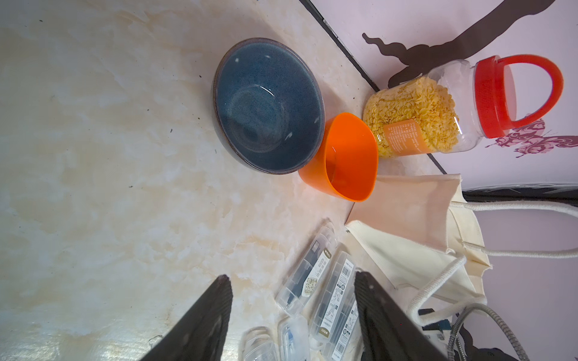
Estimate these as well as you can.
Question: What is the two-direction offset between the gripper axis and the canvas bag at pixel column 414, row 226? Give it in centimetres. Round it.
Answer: Move 18 centimetres to the right and 11 centimetres down.

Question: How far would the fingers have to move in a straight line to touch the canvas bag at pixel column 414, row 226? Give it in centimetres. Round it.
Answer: That's about 27 centimetres.

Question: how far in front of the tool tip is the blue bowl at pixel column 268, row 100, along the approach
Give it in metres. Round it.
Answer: Around 0.23 metres to go.

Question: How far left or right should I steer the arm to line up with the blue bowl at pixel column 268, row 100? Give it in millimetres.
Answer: 32 millimetres to the left.

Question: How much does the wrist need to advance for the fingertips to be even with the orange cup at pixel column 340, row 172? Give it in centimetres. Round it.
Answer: 25 centimetres ahead.

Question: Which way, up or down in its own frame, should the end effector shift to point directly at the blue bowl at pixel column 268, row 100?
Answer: To aim directly at the blue bowl at pixel column 268, row 100, the end effector must shift, in its own frame, up.

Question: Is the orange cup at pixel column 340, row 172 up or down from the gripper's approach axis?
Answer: Shift down.

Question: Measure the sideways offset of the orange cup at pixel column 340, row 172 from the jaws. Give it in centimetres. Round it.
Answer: Should be 9 centimetres to the right.

